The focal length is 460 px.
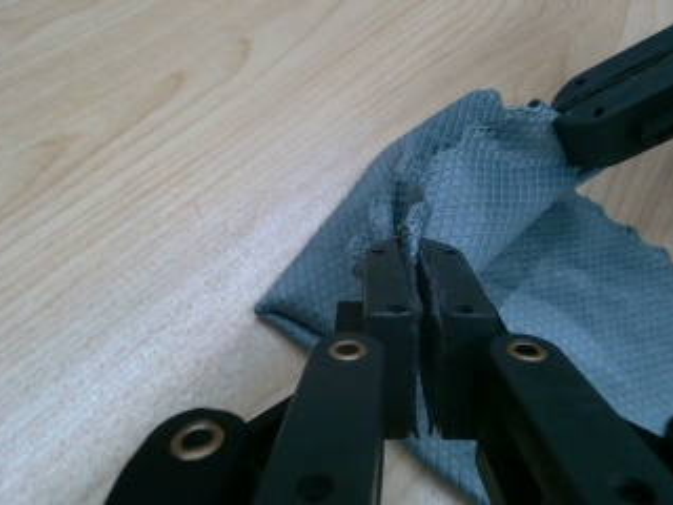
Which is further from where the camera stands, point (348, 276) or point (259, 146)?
point (259, 146)

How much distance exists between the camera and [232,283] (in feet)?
0.46

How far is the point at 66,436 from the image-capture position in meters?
0.12

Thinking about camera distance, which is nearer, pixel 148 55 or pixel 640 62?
pixel 640 62

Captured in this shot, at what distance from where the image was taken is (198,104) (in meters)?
0.17

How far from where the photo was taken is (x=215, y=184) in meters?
0.16

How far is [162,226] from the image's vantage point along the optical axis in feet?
0.48

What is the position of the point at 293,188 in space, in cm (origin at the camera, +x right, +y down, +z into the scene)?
(-1.5, -2.2, 15.9)

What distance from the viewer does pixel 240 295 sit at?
13.9 centimetres

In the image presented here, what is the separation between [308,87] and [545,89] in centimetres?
10.9

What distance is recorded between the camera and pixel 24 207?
14.3cm

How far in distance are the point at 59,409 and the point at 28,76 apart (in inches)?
4.72

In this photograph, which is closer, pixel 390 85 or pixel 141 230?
pixel 141 230

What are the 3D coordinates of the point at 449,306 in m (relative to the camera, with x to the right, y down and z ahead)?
(0.019, 0.009, 0.075)

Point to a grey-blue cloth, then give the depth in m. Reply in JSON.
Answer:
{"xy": [594, 306], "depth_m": 0.143}

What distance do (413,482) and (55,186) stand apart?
0.14m

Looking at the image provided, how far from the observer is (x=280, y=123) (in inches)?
6.77

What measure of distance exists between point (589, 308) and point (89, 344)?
150mm
